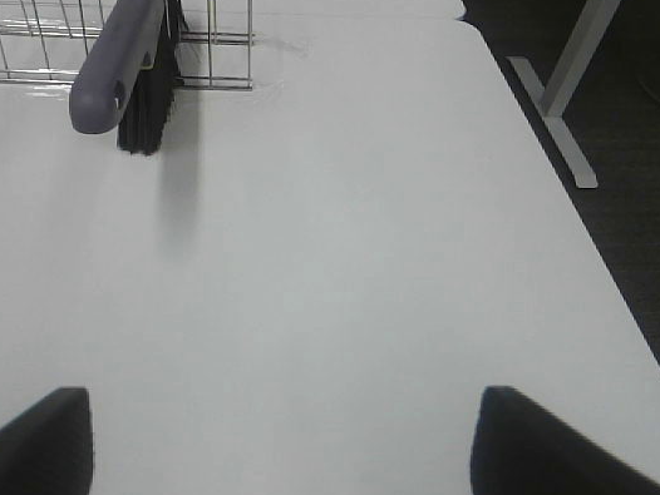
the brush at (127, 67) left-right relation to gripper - Left
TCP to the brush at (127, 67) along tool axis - 12 in
